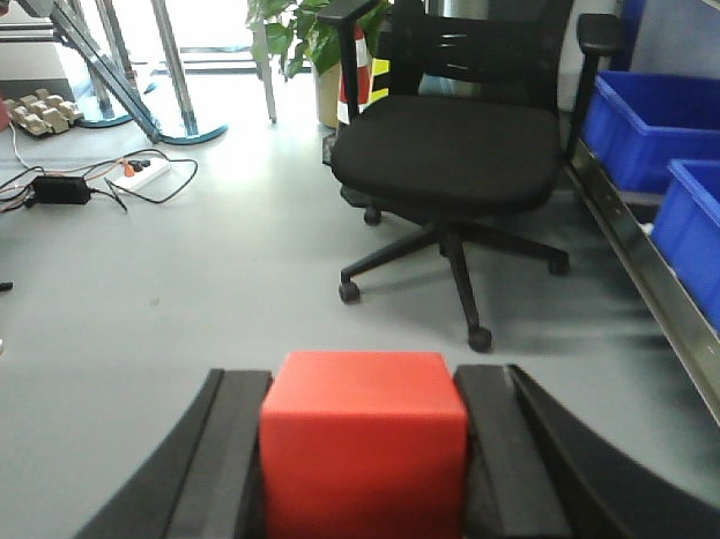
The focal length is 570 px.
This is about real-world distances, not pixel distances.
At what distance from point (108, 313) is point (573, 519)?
5.226 ft

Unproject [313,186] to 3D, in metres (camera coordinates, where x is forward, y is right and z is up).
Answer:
(1.958, -0.160, 0.289)

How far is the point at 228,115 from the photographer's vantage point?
243.6cm

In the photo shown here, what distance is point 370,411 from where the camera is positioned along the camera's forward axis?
0.295 ft

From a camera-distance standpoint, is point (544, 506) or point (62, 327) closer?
point (544, 506)

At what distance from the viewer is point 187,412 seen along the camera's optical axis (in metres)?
0.101

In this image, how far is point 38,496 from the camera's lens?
43.32 inches

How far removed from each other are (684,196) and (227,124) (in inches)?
71.42

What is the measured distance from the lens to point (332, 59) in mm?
1985

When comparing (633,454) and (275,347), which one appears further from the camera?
(275,347)

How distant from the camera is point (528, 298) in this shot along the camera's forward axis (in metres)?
1.482

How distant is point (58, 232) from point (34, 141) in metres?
0.773

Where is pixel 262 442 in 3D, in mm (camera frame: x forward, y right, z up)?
(91, -15, -27)

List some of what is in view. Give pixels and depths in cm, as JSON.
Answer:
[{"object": "magnetic block", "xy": [365, 443], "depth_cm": 9.1}, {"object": "black office chair", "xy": [450, 148], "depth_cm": 122.8}]

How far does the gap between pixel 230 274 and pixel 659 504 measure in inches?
62.85

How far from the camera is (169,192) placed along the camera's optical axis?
1980 mm

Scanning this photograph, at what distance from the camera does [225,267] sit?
1.638 meters

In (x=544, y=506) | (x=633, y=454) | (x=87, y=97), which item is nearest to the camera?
(x=544, y=506)
